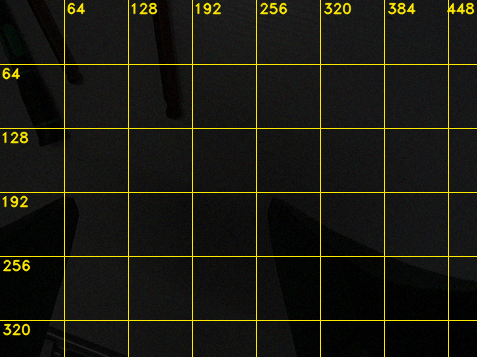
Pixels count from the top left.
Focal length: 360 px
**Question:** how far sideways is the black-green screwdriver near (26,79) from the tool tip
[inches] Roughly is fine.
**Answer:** Should be 4 in left.

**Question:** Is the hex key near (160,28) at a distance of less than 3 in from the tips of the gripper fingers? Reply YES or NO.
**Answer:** NO

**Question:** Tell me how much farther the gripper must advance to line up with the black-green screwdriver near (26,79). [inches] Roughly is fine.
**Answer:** 4 in in the pointing direction.

